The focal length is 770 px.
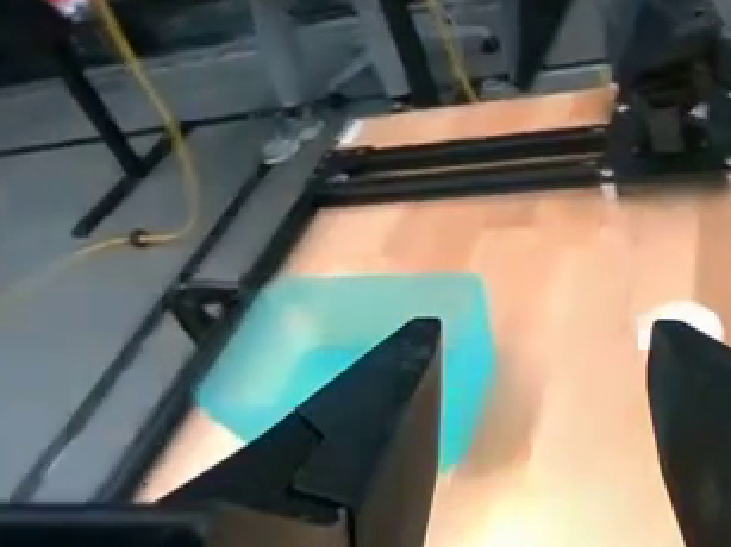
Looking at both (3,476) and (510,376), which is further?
(3,476)

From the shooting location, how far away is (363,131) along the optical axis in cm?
91.2

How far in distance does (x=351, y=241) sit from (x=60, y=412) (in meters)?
1.808

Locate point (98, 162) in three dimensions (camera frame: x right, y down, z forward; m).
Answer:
(-1.213, -0.517, 3.739)

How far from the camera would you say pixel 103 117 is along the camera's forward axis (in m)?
3.405

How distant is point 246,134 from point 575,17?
3.140 meters

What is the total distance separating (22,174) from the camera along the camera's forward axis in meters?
3.973

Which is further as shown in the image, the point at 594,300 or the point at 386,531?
the point at 594,300

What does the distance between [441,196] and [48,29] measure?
217.4cm

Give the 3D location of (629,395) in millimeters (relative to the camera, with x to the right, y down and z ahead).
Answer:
(173, 81, 490)

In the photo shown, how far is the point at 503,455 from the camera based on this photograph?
494mm

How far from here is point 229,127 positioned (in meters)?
3.526

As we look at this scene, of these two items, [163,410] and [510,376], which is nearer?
[510,376]

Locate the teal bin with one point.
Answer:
[334, 362]

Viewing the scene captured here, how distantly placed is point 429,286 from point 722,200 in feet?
0.851

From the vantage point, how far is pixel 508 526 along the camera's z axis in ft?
1.489

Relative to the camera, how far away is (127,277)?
279.0cm

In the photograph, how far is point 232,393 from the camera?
566mm
